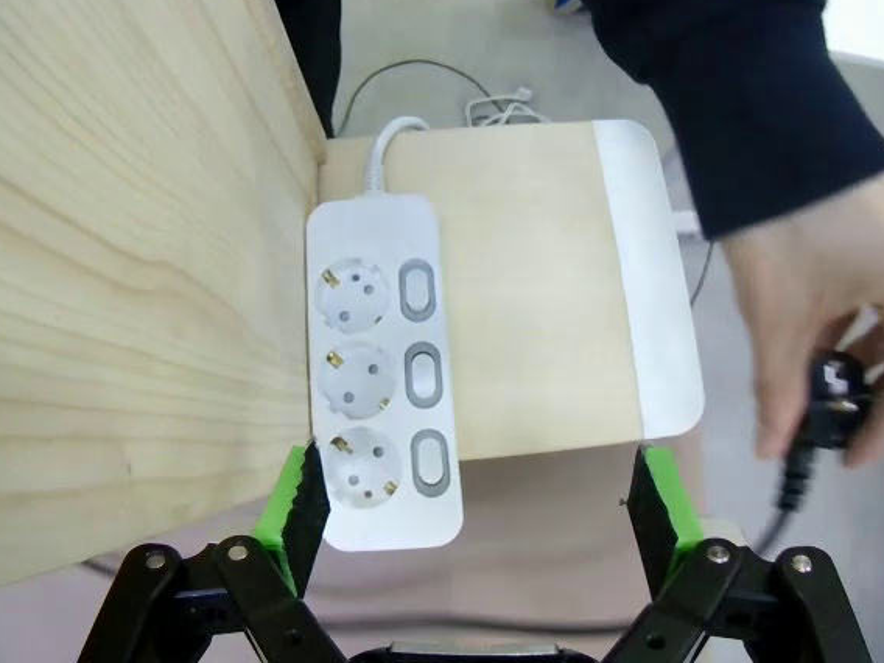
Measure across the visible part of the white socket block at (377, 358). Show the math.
Real size ≈ 17.6 cm
Endpoints: (364, 196), (394, 548)
Size in the image = √((394 - 364)² + (548 - 196)²) = 353 px
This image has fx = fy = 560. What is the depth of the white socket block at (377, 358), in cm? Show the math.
Distance from the camera = focal length · real size / size in the image = 560 · 17.6 / 353 = 27.9 cm
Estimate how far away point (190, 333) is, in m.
0.139
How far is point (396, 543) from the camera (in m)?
0.248
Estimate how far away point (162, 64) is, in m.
0.121
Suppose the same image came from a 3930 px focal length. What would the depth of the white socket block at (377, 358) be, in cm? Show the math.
Distance from the camera = focal length · real size / size in the image = 3930 · 17.6 / 353 = 195.9 cm
